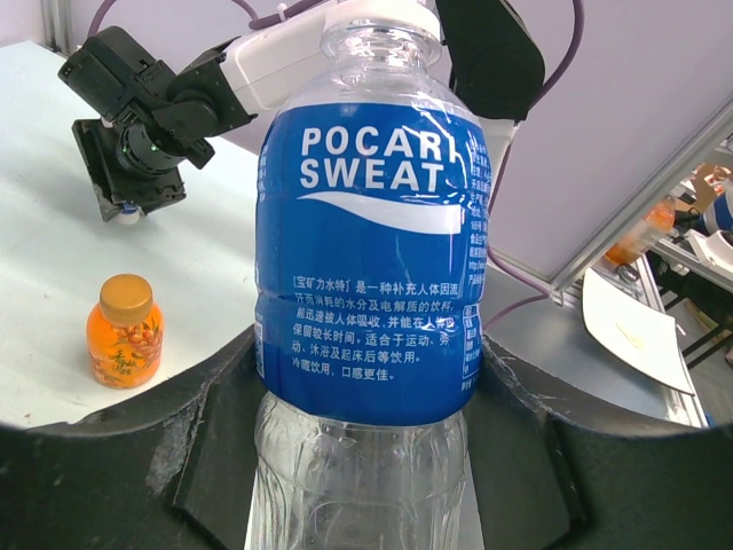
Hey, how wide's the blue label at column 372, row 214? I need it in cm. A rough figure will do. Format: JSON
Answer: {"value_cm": 6}
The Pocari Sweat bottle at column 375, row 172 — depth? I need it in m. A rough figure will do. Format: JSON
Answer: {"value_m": 0.09}
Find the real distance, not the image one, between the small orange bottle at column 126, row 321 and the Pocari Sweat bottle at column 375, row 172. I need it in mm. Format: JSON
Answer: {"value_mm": 357}
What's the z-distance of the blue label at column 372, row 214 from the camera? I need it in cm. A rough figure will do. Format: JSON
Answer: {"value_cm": 9}
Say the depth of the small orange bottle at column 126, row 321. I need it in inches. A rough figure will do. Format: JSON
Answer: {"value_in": 15}
